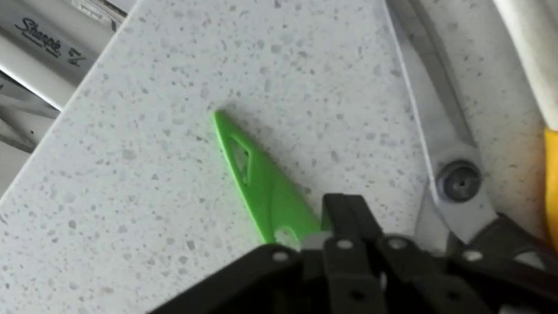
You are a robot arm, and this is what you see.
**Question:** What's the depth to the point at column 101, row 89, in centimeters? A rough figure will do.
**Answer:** 18 centimeters, roughly.

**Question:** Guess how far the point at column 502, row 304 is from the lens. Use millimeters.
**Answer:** Roughly 112 millimeters from the viewpoint.

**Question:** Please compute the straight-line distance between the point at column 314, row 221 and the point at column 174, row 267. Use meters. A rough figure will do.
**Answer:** About 0.07 meters.

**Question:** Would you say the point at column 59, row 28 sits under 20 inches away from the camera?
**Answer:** yes

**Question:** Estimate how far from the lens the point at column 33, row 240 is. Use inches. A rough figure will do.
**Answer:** The point at column 33, row 240 sits about 8 inches away.

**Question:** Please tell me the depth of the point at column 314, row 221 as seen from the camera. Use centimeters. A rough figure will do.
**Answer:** 20 centimeters, roughly.

